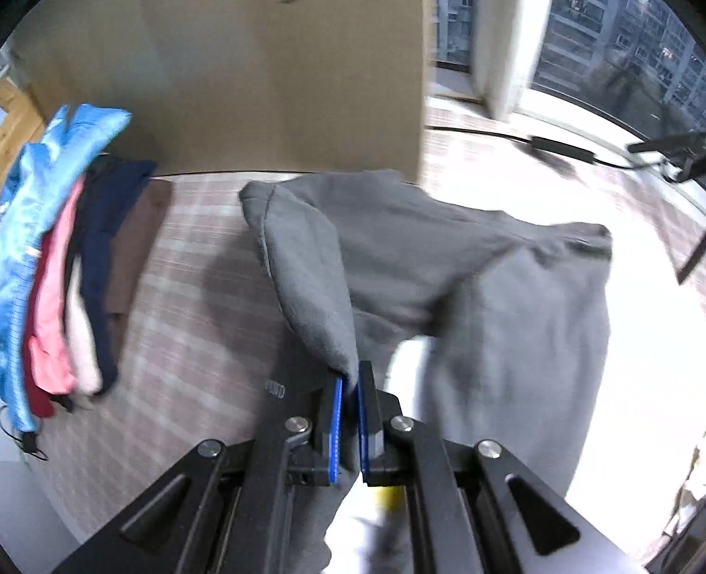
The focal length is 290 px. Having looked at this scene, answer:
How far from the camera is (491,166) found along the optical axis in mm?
192

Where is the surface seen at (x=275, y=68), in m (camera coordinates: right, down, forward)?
(-0.049, -0.140, 0.138)

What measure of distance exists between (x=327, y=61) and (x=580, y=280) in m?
0.192

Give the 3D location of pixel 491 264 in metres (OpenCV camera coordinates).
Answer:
(0.067, -0.011, 0.127)

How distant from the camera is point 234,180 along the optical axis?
0.219 meters

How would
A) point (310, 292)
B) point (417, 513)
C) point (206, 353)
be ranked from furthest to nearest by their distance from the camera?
point (206, 353) → point (310, 292) → point (417, 513)

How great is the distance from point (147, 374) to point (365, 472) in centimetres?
20.1

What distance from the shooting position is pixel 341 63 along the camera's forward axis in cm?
13.2

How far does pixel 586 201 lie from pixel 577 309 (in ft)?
0.413

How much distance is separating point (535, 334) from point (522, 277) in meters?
0.029

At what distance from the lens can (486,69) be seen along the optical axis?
186 mm

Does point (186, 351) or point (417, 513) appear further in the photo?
point (186, 351)

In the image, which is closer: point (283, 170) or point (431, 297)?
point (431, 297)

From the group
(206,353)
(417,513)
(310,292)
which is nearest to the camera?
(417,513)

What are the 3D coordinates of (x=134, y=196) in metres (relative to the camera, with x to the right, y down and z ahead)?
(-0.205, -0.087, 0.200)

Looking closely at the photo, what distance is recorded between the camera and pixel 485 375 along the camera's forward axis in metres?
0.108

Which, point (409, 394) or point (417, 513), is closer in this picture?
point (417, 513)

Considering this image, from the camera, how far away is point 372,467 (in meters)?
0.060

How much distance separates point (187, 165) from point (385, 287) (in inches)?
8.88

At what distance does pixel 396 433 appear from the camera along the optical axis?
0.068 metres

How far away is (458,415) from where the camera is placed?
106 millimetres

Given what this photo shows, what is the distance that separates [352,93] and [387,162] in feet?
0.191

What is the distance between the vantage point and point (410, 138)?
6.69 inches
